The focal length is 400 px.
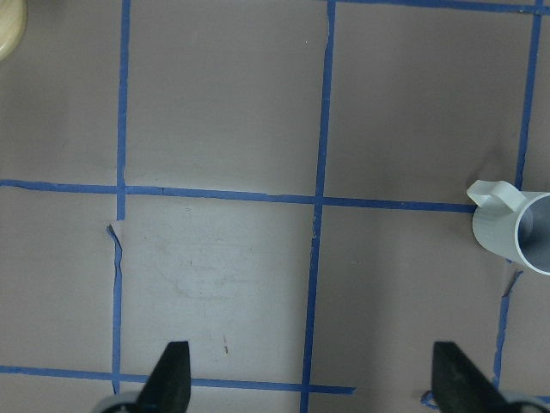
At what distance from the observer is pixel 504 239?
414 mm

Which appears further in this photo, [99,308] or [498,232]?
[99,308]

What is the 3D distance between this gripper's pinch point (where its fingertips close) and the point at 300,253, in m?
0.330

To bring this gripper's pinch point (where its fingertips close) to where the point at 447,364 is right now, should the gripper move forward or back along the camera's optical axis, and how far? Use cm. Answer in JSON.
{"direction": "back", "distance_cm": 2.8}

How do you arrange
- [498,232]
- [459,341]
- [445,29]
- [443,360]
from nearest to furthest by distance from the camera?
1. [443,360]
2. [498,232]
3. [445,29]
4. [459,341]

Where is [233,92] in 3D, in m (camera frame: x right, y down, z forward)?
(-0.052, -0.137, 0.474)

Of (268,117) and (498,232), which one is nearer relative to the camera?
(498,232)

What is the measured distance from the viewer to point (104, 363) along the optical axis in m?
0.502

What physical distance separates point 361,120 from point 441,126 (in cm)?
9.6

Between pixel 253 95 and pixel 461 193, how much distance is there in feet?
0.915

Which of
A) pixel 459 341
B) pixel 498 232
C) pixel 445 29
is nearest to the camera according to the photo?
pixel 498 232

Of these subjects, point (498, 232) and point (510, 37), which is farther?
point (510, 37)

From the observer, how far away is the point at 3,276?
1.614 ft

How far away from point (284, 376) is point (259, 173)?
0.844ft

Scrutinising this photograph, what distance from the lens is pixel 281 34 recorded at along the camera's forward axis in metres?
0.468

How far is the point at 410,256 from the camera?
0.491 metres

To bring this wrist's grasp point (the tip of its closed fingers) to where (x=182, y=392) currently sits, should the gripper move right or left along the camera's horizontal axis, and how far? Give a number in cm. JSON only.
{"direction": "left", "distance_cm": 4.4}

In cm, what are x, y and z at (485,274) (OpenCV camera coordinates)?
(25.7, 8.2, 49.3)

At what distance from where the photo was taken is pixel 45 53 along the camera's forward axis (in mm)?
469

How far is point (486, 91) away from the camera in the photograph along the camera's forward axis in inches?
18.66

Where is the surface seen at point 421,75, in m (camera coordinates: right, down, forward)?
(0.171, -0.157, 0.472)

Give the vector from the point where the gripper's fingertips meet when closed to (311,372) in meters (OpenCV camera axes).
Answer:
(0.031, 0.149, 0.343)

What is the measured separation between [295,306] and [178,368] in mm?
377

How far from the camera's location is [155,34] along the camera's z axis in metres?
0.468

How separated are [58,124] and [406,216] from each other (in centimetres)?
43.5

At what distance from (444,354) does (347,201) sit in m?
0.355

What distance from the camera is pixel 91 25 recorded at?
46.7 cm
